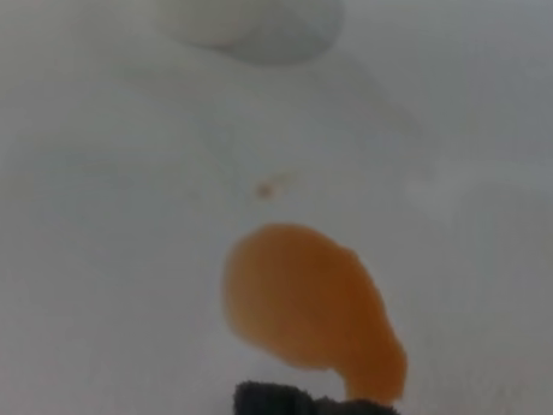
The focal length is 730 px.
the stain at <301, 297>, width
Around 6 centimetres across.
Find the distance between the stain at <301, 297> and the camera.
Close to 24 centimetres.
